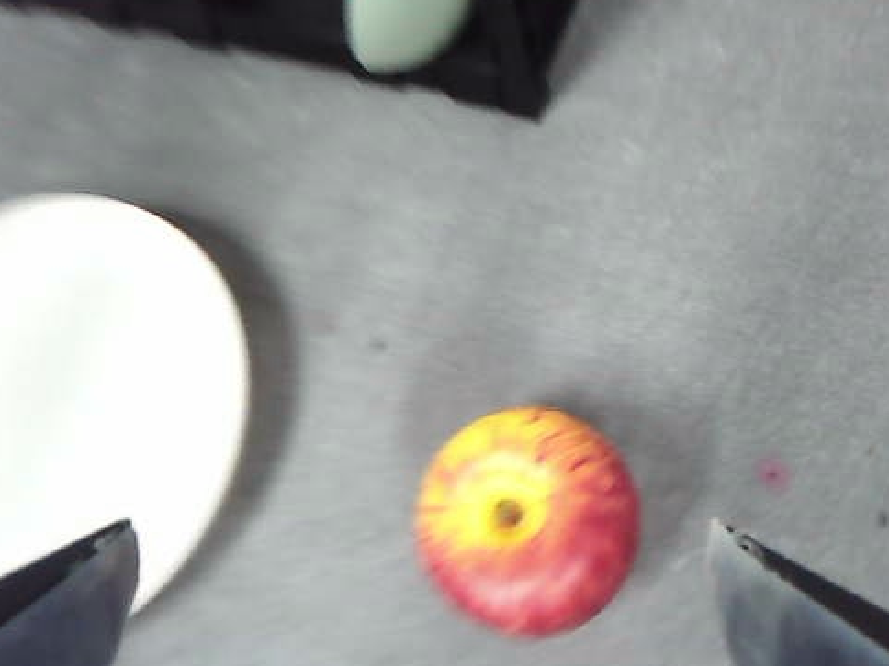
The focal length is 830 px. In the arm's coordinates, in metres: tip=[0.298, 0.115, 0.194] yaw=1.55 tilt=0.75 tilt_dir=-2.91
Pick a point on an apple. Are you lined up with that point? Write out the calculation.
Apple: at (528, 518)
Where the gripper would land if it went straight down: (532, 609)
Error right in the picture ≈ -0.001 m
Error up in the picture ≈ 0.027 m
Picture right, in the arm's axes = (cos(yaw), sin(yaw)) = (cos(1.55), sin(1.55)) = (0.021, 1.000)
Picture up, in the arm's axes = (-sin(yaw), cos(yaw)) = (-1.000, 0.021)
Move = error right * picture right + error up * picture up = -0.001 * (0.021, 1.000) + 0.027 * (-1.000, 0.021) = (-0.027, 0.000) m
Target = tip + move = (0.298, 0.115) + (-0.027, 0.000) = (0.271, 0.115) m
Length of the move = sqrt((-0.027)^2 + 0.000^2) = 0.027 m
Lined up (within 0.02 m)? 0.027 >= 0.02, so no
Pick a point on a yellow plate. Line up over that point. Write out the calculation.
Yellow plate: at (33, 393)
Where the gripper would land if it went straight down: (532, 609)
Error right in the picture ≈ -0.228 m
Error up in the picture ≈ 0.101 m
Picture right, in the arm's axes = (cos(yaw), sin(yaw)) = (cos(1.55), sin(1.55)) = (0.021, 1.000)
Picture up, in the arm's axes = (-sin(yaw), cos(yaw)) = (-1.000, 0.021)
Move = error right * picture right + error up * picture up = -0.228 * (0.021, 1.000) + 0.101 * (-1.000, 0.021) = (-0.106, -0.226) m
Target = tip + move = (0.298, 0.115) + (-0.106, -0.226) = (0.192, -0.111) m
Length of the move = sqrt((-0.106)^2 + (-0.226)^2) = 0.250 m
Lined up already (within 0.02 m)? 0.250 >= 0.02, so no
